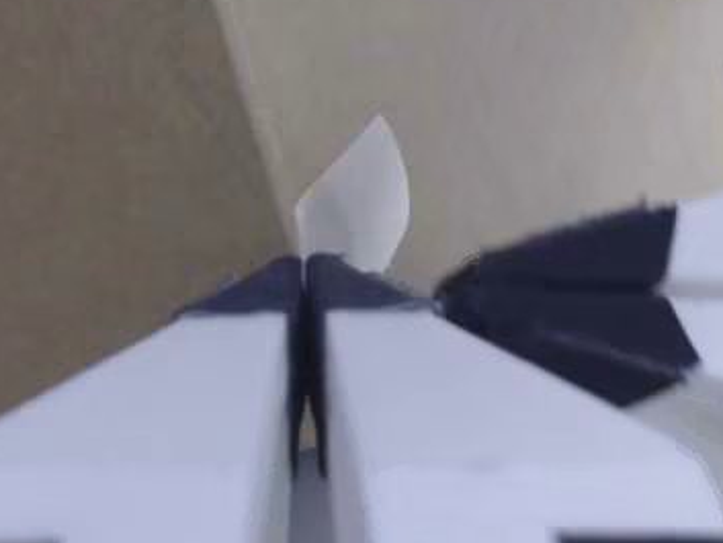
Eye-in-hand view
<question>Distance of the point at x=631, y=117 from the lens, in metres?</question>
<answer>0.32</answer>
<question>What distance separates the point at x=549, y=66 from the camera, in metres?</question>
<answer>0.28</answer>
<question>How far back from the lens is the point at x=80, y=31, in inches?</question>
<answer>8</answer>
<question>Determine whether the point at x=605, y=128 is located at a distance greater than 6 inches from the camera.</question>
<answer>Yes</answer>
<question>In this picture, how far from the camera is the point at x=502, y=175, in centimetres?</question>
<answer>24</answer>
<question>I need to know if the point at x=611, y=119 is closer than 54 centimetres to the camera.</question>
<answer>Yes</answer>
